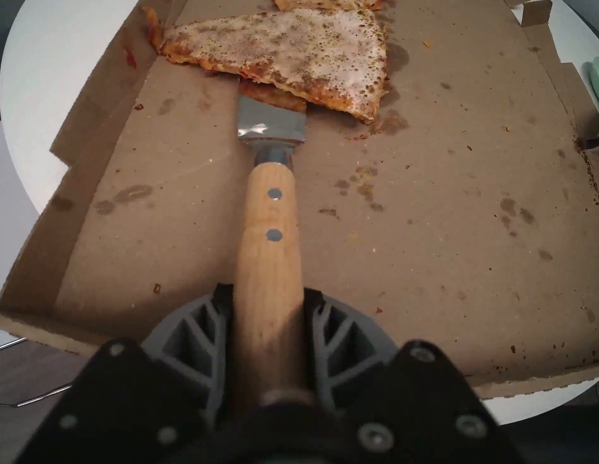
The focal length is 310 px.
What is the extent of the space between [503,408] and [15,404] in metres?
1.099

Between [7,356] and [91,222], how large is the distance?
97.1 centimetres

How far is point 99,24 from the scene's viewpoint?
23.6cm

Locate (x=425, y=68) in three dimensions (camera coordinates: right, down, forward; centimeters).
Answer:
(11.8, -14.9, 26.9)

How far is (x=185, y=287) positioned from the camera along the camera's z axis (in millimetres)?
165

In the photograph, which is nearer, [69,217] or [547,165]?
[69,217]

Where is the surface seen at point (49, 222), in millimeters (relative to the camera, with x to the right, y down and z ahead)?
(-134, -4, 144)

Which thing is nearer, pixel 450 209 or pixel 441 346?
pixel 441 346

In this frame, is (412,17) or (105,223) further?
(412,17)

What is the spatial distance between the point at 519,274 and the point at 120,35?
12.54 inches

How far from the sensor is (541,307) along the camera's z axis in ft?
0.647

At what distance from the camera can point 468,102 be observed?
0.260 m

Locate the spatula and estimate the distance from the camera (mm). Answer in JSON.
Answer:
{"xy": [268, 204], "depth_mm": 138}

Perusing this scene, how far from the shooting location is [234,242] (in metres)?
0.179

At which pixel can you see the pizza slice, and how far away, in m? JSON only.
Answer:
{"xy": [289, 60], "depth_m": 0.211}

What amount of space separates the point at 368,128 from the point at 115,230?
189 millimetres

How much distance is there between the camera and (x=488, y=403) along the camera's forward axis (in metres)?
0.169

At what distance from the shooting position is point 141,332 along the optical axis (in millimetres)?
152

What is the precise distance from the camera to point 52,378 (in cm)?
72.0
